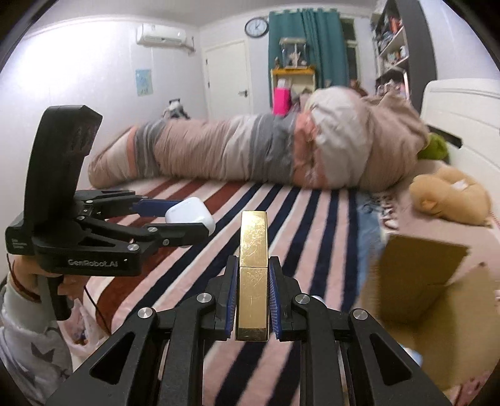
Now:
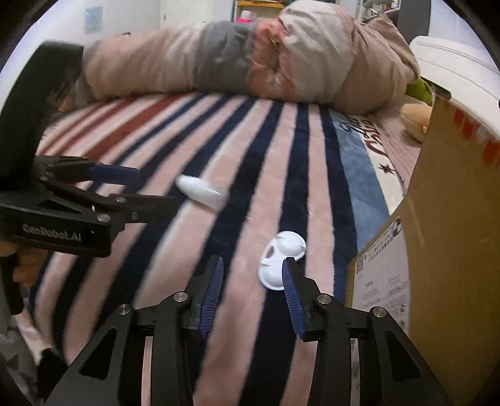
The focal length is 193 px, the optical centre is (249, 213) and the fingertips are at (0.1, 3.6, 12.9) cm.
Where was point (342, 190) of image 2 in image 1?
[353, 268]
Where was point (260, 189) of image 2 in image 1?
[299, 270]
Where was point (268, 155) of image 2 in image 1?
[306, 246]
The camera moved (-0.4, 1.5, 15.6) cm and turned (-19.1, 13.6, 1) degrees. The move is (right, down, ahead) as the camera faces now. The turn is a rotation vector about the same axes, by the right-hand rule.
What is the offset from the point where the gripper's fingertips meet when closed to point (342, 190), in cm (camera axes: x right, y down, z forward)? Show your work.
In image 1: (353, 268)
Lens distortion: too large to triangulate
Depth ≈ 24.8 cm
Right of the camera ≈ 13.0 cm
Down from the camera ≈ -3.1 cm
Offset = (right, down, depth) - fingertips = (13.0, -3.1, 24.8) - (0.1, 3.6, 12.9) = (12.9, -6.7, 11.9) cm
Would the fingertips close on that exact spot? no
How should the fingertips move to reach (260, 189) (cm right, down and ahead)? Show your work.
In image 1: (299, 270)
Lens distortion: too large to triangulate
Depth ≈ 23.5 cm
Right of the camera = (x - centre x) * depth / focal length = (260 - 249) * 23.5 / 193 = 1.3 cm
Down from the camera = (y - centre y) * depth / focal length = (189 - 213) * 23.5 / 193 = -2.9 cm
Offset = (right, down, depth) - fingertips = (1.3, -2.9, 23.5) - (0.1, 3.6, 12.9) = (1.2, -6.5, 10.6) cm
Would the fingertips close on that exact spot? no
